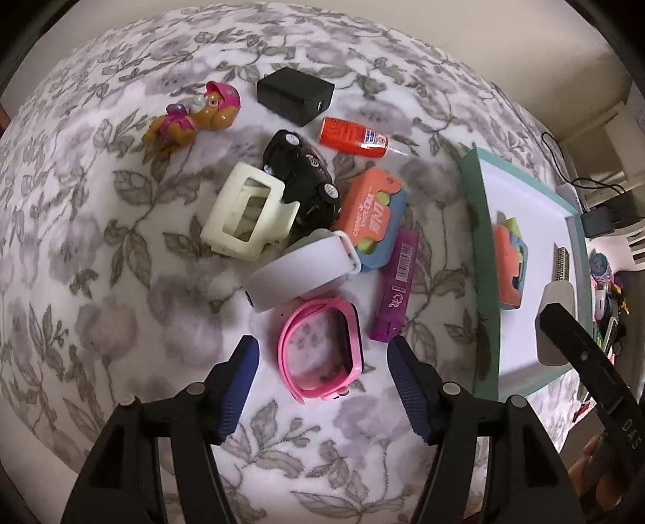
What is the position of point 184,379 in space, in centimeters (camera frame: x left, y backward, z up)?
(8.8, -13.2, -6.5)

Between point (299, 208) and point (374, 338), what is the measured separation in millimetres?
94

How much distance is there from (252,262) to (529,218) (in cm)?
31.2

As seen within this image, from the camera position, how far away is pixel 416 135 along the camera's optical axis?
0.198 metres

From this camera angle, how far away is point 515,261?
6.81 inches

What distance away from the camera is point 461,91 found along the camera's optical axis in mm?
239

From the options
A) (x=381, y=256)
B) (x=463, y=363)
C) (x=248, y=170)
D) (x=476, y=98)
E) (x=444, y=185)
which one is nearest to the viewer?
(x=248, y=170)

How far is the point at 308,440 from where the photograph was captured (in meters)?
0.140

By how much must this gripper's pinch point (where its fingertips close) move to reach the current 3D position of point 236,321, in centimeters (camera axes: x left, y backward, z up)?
(5.2, -1.5, 0.8)

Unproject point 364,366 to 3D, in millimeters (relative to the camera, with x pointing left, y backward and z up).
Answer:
(-29, -157, -60)

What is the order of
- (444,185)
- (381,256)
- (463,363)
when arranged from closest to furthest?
(381,256)
(463,363)
(444,185)

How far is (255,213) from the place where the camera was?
0.515 feet

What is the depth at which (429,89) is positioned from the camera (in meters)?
0.221

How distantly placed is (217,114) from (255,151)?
0.043m

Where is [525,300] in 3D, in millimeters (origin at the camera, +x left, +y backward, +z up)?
(-215, -196, -24)

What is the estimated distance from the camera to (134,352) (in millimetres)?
126

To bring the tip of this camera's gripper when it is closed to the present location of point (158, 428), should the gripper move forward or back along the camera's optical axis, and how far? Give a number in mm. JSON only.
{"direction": "back", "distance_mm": 73}

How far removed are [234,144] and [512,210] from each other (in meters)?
0.289

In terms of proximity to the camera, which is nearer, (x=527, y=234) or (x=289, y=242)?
(x=289, y=242)

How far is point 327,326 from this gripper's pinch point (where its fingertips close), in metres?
0.026

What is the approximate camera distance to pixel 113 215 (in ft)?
0.443

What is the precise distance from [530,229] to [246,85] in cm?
34.7

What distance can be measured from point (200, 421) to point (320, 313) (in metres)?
0.105

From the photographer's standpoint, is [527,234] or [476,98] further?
[476,98]

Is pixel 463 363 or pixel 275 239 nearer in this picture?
pixel 275 239

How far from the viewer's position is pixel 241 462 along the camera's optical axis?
128 millimetres

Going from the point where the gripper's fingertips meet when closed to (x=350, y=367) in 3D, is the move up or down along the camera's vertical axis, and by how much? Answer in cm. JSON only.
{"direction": "down", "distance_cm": 1.9}
